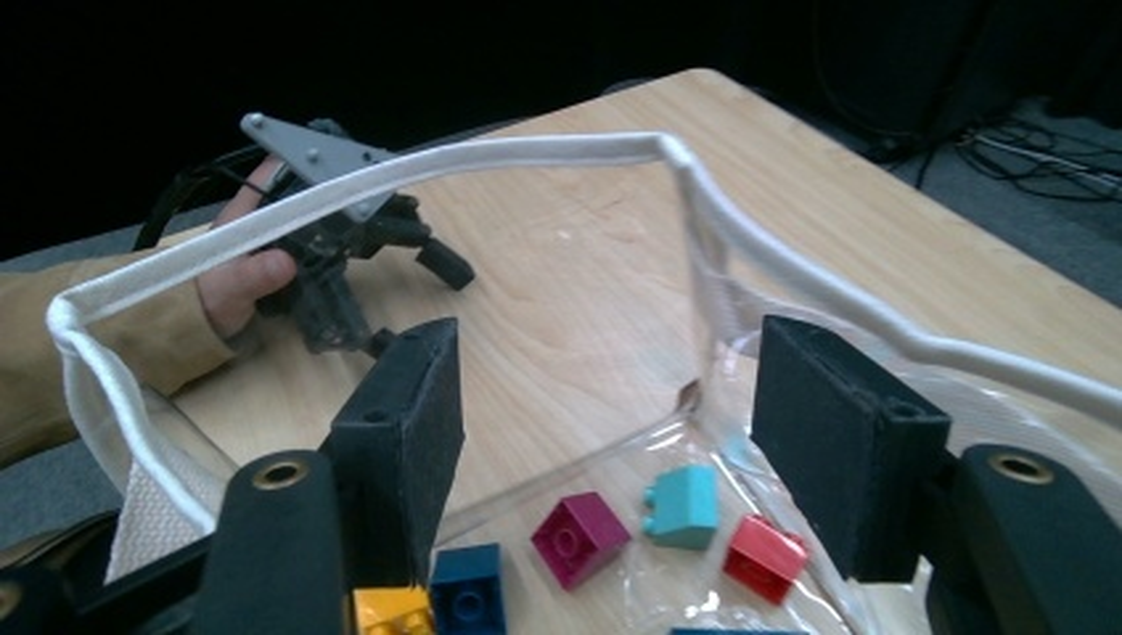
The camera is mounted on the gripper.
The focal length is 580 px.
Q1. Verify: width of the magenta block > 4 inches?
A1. No.

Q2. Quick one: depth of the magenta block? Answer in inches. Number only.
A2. 10.8

